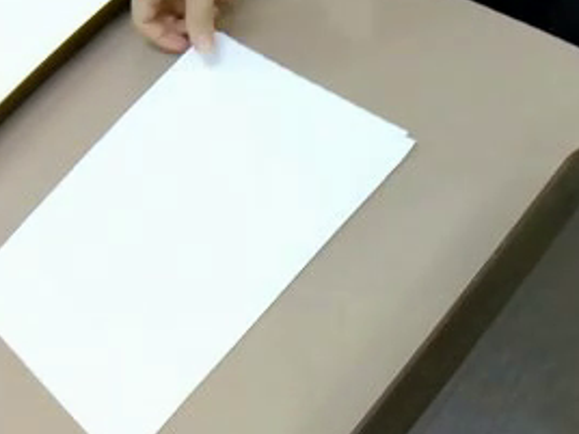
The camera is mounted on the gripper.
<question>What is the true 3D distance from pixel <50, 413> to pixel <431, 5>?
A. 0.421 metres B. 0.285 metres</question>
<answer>A. 0.421 metres</answer>
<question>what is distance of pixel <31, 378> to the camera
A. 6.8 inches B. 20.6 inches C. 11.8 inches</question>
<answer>B. 20.6 inches</answer>
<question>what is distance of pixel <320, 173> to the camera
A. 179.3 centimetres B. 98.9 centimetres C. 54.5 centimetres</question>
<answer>C. 54.5 centimetres</answer>
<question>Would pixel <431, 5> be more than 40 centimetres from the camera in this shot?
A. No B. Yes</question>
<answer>B. Yes</answer>
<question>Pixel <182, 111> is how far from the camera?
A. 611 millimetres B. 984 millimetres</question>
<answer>A. 611 millimetres</answer>
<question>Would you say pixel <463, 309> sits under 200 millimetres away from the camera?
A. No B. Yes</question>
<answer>A. No</answer>
